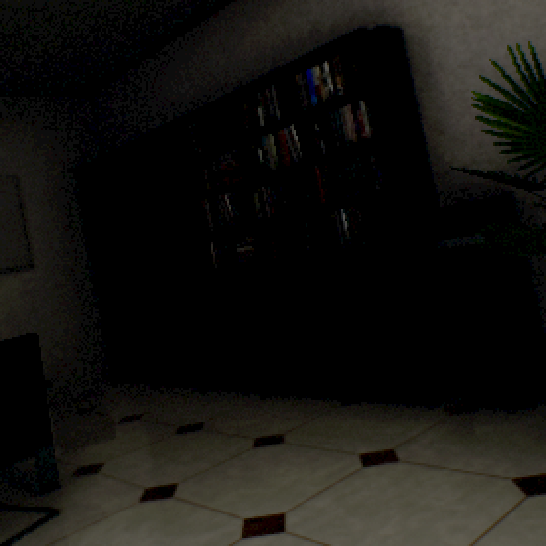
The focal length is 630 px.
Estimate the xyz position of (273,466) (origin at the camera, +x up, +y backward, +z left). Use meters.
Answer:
(-0.94, -3.21, 0.02)

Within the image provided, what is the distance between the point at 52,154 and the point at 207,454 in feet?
12.8

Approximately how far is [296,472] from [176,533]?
69 centimetres

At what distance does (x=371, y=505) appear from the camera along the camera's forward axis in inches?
102

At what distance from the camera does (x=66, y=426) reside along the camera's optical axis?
189 inches

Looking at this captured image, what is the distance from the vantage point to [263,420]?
4041 mm

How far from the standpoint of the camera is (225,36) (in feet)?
16.2

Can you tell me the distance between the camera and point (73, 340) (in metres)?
6.17

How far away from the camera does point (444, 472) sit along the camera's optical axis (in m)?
2.80

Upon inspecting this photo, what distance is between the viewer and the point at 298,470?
10.2 feet

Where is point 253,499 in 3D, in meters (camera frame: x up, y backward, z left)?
(-0.98, -2.84, 0.10)

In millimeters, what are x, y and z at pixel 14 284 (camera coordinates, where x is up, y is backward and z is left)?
(-105, -5798, 2474)

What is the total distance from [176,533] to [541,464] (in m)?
1.50

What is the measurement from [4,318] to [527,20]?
4825 millimetres

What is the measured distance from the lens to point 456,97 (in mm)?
3708

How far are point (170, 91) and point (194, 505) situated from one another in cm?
384

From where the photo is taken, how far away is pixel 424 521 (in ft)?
7.87
